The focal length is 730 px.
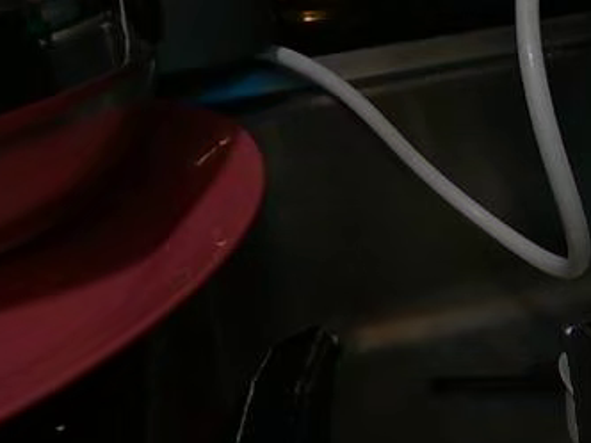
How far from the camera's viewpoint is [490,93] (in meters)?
0.433

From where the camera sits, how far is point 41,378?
6.58 inches

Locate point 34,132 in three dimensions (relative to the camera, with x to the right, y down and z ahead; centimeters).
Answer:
(-6.3, -2.2, 19.2)

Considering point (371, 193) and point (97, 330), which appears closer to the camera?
point (97, 330)

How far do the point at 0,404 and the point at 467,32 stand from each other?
357mm

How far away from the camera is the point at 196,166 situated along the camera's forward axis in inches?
9.66

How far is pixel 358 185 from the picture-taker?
444mm

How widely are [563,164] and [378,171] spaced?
147 millimetres

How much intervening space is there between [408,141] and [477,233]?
8.6 cm

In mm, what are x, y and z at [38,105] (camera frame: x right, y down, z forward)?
(-61, -27, 188)

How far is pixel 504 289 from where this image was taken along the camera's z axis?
498 mm

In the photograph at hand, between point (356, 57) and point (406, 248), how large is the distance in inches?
4.89

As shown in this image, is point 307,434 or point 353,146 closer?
point 307,434

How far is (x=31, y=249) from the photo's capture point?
0.223 m

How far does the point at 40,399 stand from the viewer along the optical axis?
15.7 centimetres

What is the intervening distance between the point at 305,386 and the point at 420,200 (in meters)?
0.376

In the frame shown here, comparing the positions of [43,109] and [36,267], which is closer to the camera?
[43,109]

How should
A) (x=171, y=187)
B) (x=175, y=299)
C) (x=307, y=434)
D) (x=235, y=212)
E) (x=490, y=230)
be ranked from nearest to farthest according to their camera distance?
(x=307, y=434), (x=175, y=299), (x=235, y=212), (x=171, y=187), (x=490, y=230)

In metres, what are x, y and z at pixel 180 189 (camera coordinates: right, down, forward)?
(-0.036, -0.010, 0.241)

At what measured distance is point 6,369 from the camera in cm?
18.4

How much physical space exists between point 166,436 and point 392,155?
0.922 feet

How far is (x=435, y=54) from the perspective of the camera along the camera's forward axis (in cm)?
43.2

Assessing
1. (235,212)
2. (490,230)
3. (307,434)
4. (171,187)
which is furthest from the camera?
(490,230)
